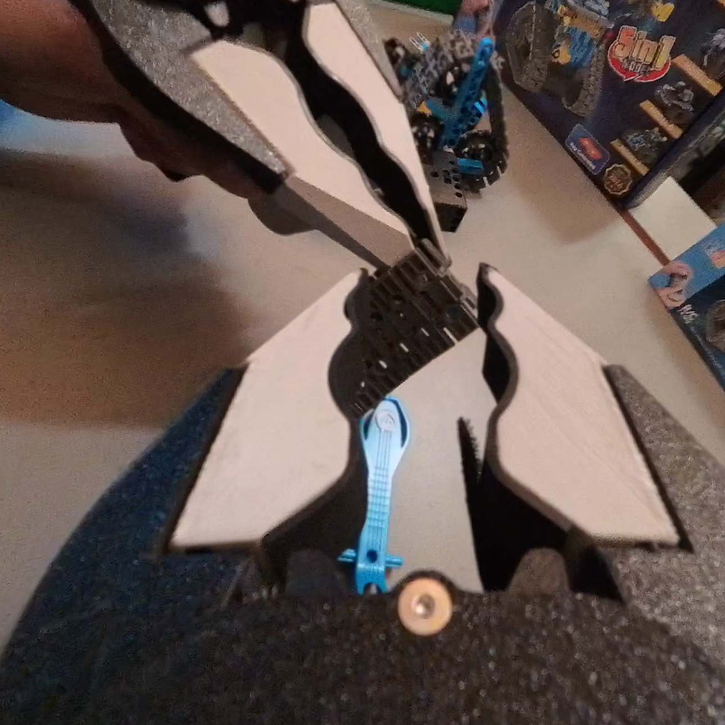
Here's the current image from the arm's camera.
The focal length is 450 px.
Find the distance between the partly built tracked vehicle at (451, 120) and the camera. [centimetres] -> 29.4 centimetres
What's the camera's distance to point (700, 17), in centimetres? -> 29.5 centimetres
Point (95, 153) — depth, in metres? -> 0.259 metres
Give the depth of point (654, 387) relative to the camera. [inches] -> 11.8 inches
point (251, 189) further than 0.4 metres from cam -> no
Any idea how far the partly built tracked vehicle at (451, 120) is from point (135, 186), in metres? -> 0.201 metres
